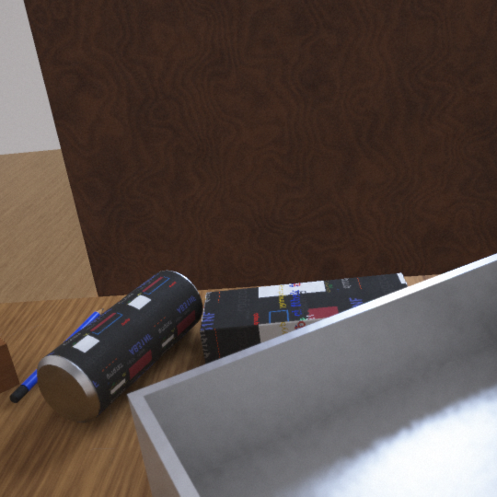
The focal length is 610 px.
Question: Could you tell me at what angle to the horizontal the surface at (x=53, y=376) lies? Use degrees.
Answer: 90

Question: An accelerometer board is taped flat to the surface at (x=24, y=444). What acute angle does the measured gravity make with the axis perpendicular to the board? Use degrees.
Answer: 0

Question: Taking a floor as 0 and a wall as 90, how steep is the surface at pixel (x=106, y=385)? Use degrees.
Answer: 83

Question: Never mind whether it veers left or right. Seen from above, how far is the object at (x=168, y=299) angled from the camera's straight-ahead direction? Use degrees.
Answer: 32

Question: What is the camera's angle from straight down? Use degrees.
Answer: 66

